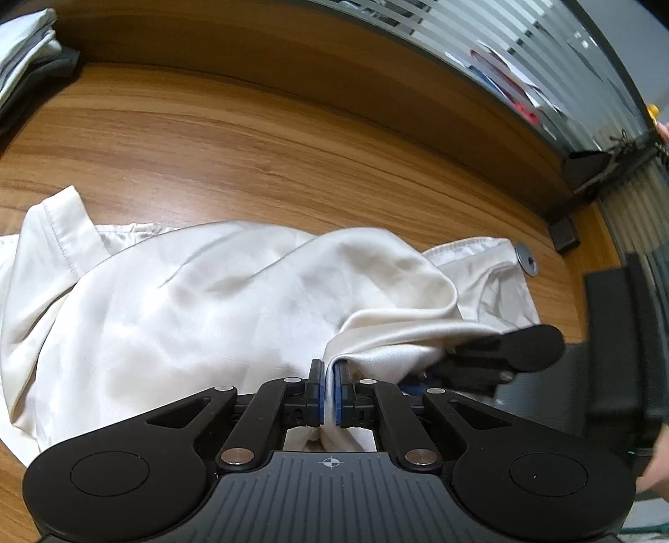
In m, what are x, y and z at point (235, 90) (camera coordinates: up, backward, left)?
(0.233, -0.304, 0.115)

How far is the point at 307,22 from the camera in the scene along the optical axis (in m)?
0.26

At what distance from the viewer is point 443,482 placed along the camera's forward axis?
2.07 inches

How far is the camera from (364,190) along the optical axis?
12.51 inches

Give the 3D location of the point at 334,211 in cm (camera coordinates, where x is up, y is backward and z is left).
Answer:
(7.3, -28.9, -0.1)

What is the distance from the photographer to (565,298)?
1.452ft

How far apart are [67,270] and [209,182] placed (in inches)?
5.50

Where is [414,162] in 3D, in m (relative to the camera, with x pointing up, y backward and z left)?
(0.167, -0.380, -0.107)

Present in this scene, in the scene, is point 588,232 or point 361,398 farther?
point 588,232

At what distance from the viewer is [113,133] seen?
8.64 inches

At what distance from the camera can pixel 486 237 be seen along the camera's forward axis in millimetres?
370

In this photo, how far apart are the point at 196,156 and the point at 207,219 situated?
0.07m

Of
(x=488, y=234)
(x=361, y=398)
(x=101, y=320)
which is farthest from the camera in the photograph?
(x=488, y=234)

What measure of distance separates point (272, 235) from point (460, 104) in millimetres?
321

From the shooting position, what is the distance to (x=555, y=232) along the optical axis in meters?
0.49

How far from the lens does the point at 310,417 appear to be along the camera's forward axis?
0.10 m

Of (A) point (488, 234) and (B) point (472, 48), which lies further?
(A) point (488, 234)

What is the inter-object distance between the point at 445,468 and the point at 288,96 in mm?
401

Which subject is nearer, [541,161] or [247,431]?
[247,431]

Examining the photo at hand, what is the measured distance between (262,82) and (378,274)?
293mm

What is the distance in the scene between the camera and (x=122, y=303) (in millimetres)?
159

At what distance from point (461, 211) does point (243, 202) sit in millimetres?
281

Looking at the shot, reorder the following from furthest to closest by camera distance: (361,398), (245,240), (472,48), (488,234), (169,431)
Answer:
(488,234)
(472,48)
(245,240)
(361,398)
(169,431)
